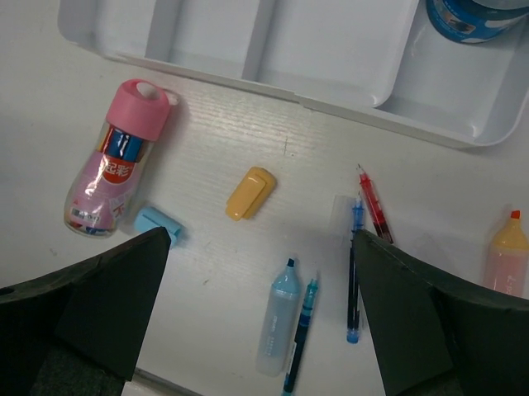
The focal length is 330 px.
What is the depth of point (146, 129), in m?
0.254
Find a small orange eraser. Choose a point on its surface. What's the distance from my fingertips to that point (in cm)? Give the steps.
Where the fingertips would meet: pixel (259, 237), depth ≈ 14.9 cm
Small orange eraser: pixel (254, 189), depth ≈ 25.5 cm
Forward = object depth − fingertip depth = 25.5 − 14.9 = 10.6 cm
Right of the fingertips ≈ -0.8 cm
Down from the fingertips ≈ -2.4 cm
Distance = √(forward² + right² + down²) = √(10.6² + (-0.8)² + (-2.4)²) = 10.9 cm
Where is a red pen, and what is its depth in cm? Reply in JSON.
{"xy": [374, 205], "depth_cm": 24.7}
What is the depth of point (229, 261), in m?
0.282
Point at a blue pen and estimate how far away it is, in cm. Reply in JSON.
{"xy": [303, 322], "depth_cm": 26.6}
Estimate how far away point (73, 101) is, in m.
0.300
